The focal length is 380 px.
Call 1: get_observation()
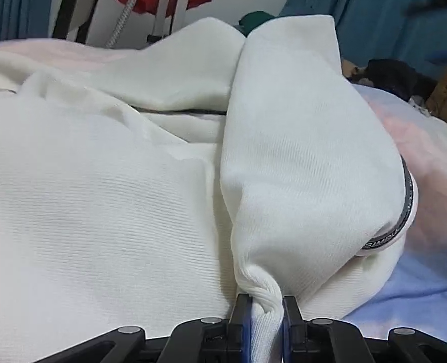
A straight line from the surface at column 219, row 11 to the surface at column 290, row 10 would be 34 centimetres long.
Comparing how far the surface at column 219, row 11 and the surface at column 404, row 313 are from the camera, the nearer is the surface at column 404, row 313.
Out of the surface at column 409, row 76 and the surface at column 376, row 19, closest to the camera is the surface at column 409, row 76.
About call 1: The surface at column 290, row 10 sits 166 centimetres from the camera.
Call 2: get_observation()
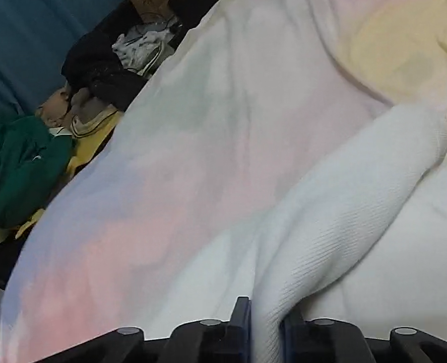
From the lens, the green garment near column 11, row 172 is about 105 centimetres away.
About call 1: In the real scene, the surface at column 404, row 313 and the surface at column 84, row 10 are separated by 120 centimetres, point to point.
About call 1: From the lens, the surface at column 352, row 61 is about 178 centimetres away.
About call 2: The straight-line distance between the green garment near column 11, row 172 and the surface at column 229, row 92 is 93 centimetres.
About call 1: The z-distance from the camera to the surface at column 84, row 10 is 107 centimetres.
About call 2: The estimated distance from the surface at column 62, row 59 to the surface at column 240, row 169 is 146 centimetres.
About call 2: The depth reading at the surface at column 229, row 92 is 42 centimetres.
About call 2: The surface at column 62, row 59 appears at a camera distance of 148 centimetres.
